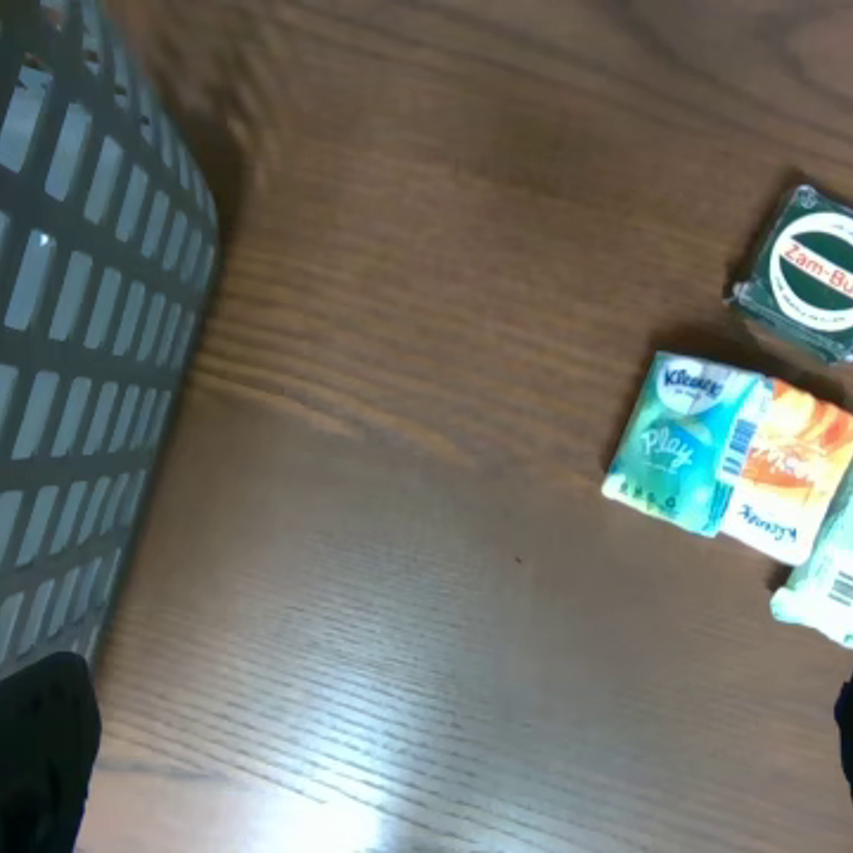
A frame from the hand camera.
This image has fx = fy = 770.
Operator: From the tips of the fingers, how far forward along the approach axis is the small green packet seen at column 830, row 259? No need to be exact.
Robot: about 0.29m
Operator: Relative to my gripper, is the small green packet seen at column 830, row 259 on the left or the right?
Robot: right
